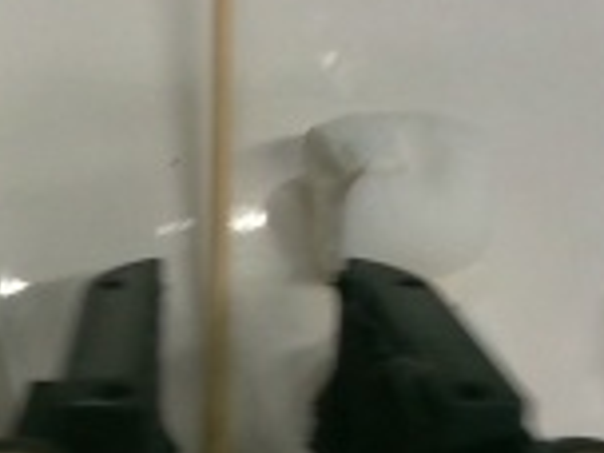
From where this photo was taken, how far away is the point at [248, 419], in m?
0.117 m
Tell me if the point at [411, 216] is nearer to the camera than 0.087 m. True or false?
false
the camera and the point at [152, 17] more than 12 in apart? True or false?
false
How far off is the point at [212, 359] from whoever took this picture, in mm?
119 mm
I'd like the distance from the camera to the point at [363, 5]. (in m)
0.156 m
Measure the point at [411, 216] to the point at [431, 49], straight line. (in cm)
4.5 cm
